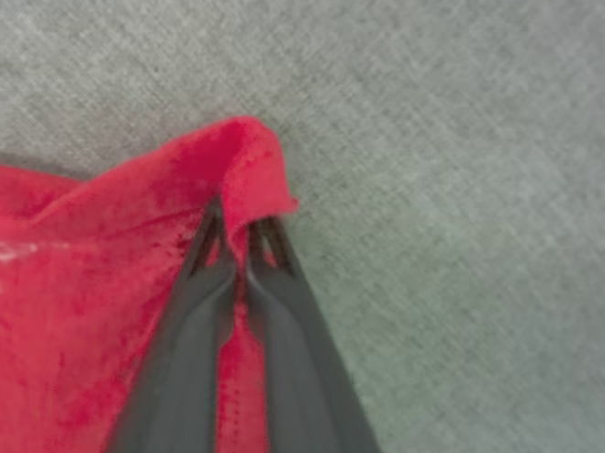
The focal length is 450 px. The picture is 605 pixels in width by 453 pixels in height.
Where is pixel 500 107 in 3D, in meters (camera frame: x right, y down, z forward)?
(0.044, -0.027, 0.106)

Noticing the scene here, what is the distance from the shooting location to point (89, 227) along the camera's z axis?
8.4cm

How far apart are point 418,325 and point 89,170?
8.5cm

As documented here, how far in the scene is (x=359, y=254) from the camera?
108 mm

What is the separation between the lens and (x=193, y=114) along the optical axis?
0.294 feet

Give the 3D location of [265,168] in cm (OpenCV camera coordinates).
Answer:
(-0.7, -1.1, 8.4)

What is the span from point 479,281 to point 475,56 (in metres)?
0.054

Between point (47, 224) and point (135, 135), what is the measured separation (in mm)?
25

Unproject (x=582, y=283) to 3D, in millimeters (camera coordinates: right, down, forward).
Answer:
(70, 14, 127)

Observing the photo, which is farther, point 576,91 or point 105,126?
point 576,91

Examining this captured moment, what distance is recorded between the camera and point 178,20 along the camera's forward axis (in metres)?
0.084

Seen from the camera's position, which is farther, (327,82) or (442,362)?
(442,362)

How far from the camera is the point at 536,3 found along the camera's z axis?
4.01 inches

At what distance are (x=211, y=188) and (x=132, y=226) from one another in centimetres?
1.8

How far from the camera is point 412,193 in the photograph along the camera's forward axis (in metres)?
0.107

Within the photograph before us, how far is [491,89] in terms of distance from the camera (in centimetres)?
10.5

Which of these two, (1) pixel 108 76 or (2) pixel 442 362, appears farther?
(2) pixel 442 362

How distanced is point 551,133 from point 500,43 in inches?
0.98

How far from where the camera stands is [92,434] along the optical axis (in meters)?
0.096

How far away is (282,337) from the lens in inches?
2.71

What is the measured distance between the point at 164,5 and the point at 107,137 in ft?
0.095
